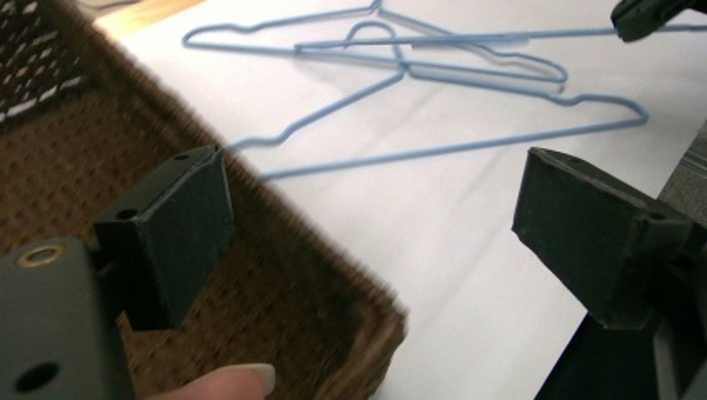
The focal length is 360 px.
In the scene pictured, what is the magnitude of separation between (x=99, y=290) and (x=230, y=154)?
0.311 ft

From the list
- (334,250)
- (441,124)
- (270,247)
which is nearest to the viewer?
(334,250)

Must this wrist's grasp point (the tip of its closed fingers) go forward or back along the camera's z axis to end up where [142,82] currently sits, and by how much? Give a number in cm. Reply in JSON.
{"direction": "forward", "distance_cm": 6.7}

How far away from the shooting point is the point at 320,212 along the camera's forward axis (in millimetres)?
272

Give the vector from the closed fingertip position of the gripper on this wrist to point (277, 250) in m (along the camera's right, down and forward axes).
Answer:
(-0.041, 0.029, 0.066)

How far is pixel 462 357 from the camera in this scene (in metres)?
0.217

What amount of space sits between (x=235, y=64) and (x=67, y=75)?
0.493 feet

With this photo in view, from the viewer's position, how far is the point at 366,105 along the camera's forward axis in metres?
0.336

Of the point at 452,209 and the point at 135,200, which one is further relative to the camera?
the point at 452,209

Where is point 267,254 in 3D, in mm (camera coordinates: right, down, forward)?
(-51, 32, 213)

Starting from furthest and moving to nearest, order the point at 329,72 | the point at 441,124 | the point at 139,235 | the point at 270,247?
the point at 329,72 → the point at 441,124 → the point at 270,247 → the point at 139,235

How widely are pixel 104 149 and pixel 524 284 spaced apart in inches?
13.52

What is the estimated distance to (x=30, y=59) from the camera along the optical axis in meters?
0.308

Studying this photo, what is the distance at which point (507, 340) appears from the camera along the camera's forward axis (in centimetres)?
22.2

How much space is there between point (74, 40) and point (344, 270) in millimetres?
300

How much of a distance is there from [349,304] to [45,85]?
36.7cm

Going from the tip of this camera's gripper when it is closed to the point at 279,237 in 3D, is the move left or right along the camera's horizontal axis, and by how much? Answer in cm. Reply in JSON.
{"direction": "left", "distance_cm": 3.6}

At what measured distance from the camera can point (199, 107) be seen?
0.333m

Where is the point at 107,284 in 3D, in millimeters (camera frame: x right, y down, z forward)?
(-44, 15, 65)

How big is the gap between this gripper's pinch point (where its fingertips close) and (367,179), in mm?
183

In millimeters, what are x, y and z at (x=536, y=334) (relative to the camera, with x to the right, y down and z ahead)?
(114, 84, 224)

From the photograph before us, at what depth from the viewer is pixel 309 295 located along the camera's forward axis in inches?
7.66

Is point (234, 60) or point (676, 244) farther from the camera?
point (234, 60)

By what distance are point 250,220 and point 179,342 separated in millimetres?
98

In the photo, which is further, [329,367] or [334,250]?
[329,367]

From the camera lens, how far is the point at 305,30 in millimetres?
401

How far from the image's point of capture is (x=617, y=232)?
0.227 ft
